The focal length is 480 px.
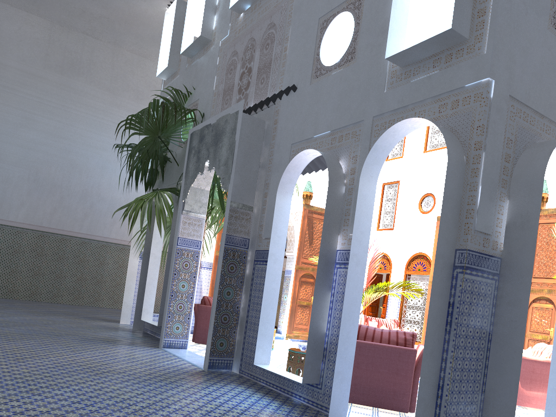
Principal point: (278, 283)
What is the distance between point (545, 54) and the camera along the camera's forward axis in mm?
2704

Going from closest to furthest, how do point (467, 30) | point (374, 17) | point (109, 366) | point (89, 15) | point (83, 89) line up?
point (467, 30) → point (374, 17) → point (109, 366) → point (89, 15) → point (83, 89)

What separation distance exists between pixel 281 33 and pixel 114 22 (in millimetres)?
5698

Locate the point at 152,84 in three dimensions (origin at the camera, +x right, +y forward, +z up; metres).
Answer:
(-2.62, 9.90, 4.13)

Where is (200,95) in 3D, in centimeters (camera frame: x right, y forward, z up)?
(-95, 582, 230)

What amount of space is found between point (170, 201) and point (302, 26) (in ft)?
9.61

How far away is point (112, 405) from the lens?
2693mm

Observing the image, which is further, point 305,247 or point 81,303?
point 81,303

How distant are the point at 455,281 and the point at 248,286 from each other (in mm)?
2162

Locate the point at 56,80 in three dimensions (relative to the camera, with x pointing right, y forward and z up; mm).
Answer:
(-4159, 8919, 3817)

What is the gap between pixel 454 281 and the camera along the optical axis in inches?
97.2

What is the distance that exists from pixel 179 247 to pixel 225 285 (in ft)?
3.73

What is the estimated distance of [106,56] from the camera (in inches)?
369

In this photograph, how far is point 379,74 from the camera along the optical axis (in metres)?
3.14

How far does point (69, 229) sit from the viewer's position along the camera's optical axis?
9.19 m

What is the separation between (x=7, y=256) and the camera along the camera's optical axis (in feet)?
28.4

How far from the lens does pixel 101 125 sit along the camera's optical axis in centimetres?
940

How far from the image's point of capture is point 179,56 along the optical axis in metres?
6.67

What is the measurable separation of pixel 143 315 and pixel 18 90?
5.43m

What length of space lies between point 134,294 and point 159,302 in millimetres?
3103

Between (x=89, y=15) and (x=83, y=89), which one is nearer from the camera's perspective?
(x=89, y=15)

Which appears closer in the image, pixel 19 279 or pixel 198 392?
pixel 198 392

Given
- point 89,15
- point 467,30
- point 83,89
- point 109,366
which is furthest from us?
point 83,89
